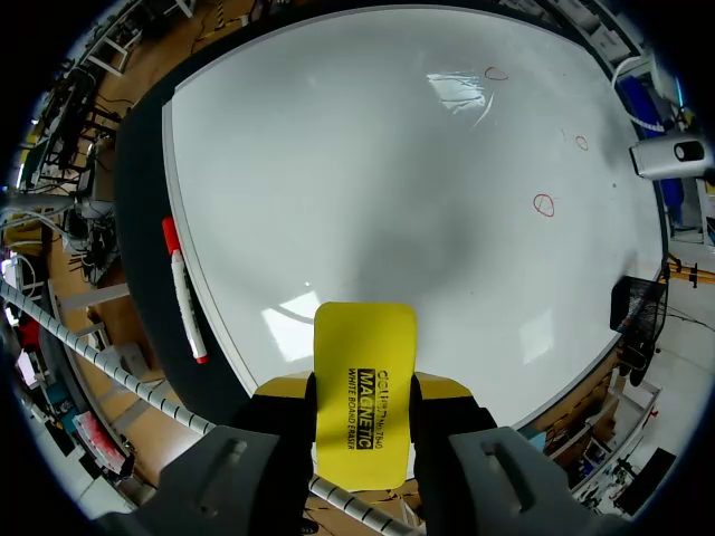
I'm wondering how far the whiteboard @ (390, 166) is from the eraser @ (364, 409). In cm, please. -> Approx. 17.1 cm.
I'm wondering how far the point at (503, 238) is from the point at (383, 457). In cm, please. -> Approx. 19.5 cm.
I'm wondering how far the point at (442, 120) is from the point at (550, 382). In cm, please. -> Approx. 33.0 cm.
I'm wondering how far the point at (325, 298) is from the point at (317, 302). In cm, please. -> Approx. 0.7 cm.
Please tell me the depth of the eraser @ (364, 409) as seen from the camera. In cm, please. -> Approx. 9.2 cm.
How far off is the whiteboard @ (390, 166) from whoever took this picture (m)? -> Approx. 0.178 m.
